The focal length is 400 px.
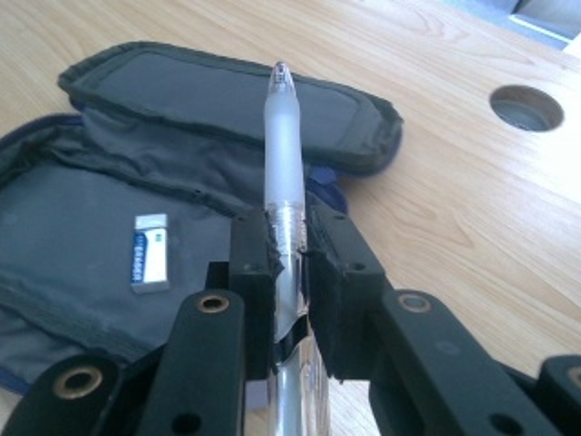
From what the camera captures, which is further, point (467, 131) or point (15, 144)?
point (467, 131)

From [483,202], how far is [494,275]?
0.160ft

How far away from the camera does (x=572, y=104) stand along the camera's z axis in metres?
0.304

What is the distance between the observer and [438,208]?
0.808 feet

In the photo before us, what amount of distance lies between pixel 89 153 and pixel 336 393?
0.675 ft

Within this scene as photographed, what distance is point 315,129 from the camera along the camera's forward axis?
0.228 meters

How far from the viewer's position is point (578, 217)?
0.815ft

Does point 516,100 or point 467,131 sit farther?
point 516,100

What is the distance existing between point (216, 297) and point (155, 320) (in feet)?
0.426

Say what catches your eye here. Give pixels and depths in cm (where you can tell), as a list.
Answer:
- small white eraser (151, 249): 19.9 cm
- case (51, 237): 20.6 cm
- clear pen (284, 164)

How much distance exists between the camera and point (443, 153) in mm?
271

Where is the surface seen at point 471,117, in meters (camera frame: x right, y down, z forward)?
(0.127, -0.071, 0.292)

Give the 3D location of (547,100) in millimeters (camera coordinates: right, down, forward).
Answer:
(189, -87, 309)

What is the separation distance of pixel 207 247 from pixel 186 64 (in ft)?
0.489

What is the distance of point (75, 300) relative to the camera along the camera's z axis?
187mm

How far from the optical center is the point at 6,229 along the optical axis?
0.205 m

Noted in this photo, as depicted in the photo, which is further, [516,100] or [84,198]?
[516,100]

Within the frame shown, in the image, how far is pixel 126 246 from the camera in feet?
0.688
